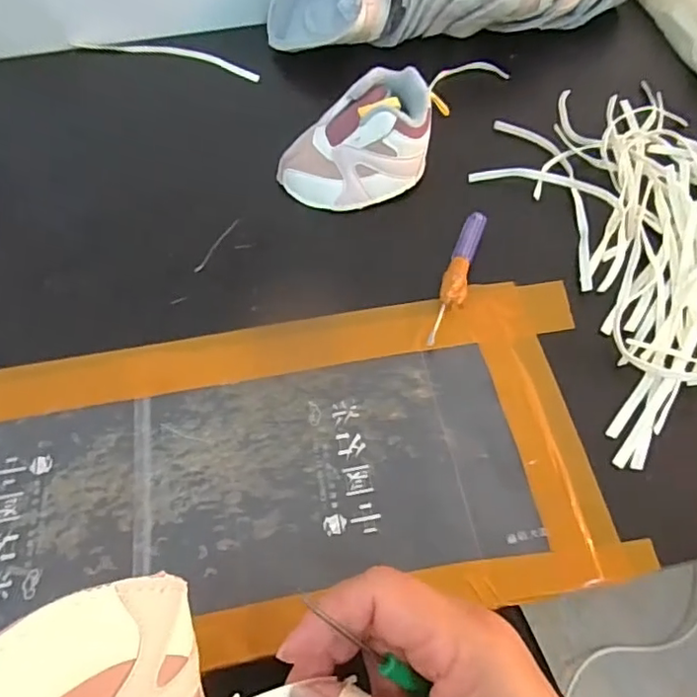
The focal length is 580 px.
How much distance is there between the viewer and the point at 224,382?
1.290 feet

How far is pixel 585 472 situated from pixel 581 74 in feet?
1.330

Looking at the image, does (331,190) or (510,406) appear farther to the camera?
(331,190)

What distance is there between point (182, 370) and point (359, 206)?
0.638 ft

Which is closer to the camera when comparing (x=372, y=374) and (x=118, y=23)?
(x=372, y=374)

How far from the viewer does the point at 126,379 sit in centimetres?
39.3

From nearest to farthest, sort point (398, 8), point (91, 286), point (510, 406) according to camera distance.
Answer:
point (510, 406)
point (91, 286)
point (398, 8)

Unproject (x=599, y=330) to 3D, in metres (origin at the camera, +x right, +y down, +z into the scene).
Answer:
(0.175, -0.013, 0.406)

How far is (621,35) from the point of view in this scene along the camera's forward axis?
0.593 m

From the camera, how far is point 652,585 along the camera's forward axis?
105.2 centimetres

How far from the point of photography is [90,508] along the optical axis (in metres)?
0.348

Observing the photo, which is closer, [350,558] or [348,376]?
[350,558]

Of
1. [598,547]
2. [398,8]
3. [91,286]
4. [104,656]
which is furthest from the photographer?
[398,8]

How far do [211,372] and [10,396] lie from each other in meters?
0.135

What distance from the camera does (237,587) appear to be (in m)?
0.324

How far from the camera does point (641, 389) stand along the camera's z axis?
37.8 centimetres

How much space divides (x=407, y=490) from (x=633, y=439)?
0.144m

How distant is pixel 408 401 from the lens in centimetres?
37.7

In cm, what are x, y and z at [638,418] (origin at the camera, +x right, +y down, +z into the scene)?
(18.3, 4.4, 36.8)

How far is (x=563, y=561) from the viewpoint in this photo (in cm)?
32.6

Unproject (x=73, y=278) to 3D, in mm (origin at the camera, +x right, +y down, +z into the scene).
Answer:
(-214, -54, 456)

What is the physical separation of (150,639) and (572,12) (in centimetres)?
64.6

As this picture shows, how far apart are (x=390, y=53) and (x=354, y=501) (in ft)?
1.584
